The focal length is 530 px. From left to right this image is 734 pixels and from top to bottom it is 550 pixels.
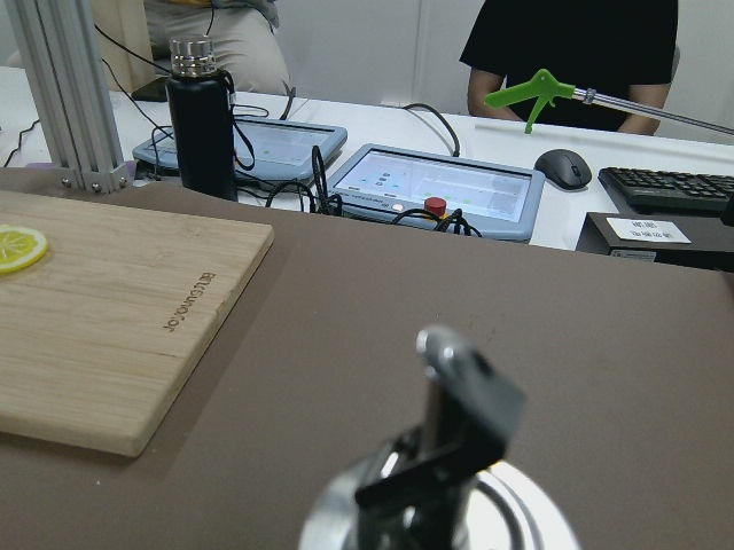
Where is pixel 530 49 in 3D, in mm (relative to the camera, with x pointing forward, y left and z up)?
(1319, -403, 557)

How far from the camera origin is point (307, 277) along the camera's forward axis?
1.444ft

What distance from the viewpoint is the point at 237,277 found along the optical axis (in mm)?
409

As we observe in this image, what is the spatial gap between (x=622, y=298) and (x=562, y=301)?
5.2 cm

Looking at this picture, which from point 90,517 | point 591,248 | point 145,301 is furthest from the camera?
point 591,248

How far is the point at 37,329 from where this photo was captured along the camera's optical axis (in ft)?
1.15

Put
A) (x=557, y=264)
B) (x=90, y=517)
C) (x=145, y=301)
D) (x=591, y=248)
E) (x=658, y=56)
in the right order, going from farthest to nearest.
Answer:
(x=658, y=56) > (x=591, y=248) > (x=557, y=264) > (x=145, y=301) > (x=90, y=517)

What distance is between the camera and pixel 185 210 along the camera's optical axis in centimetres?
51.2

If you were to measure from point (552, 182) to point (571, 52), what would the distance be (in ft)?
1.96

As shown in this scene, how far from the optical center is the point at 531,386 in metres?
0.35

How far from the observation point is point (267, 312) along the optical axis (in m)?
0.40

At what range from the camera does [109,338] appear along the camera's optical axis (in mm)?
347

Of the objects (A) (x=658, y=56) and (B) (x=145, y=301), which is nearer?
(B) (x=145, y=301)

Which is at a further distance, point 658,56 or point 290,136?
point 658,56

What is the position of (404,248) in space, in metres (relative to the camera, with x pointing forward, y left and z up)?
(0.485, -0.033, 0.023)

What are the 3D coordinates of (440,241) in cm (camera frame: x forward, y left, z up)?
(49.8, -6.8, 3.0)

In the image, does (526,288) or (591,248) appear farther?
(591,248)

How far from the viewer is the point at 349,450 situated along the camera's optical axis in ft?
1.00

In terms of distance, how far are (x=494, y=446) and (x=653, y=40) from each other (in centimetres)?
134.2

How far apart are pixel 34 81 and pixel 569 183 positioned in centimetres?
71.7

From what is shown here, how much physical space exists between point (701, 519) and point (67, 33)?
57.7 cm

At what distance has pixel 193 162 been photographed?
2.171 ft

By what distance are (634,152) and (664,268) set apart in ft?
1.99
